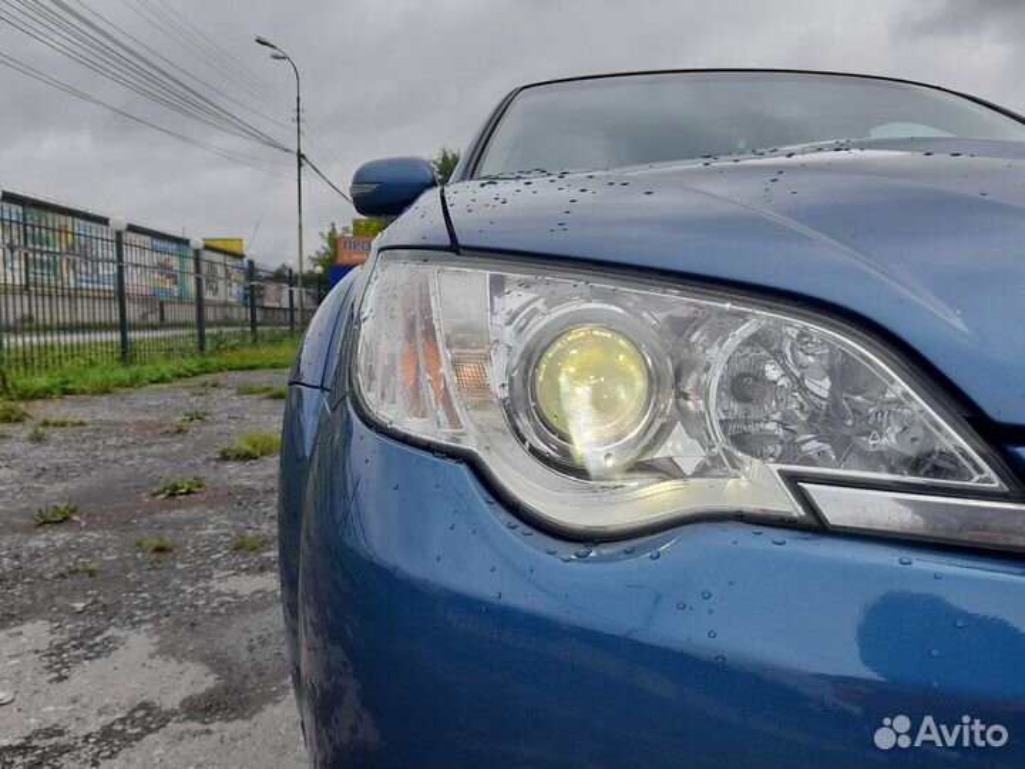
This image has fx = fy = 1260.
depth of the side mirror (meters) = 3.05
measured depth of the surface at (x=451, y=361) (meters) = 1.85
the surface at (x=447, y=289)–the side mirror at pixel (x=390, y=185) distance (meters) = 1.23
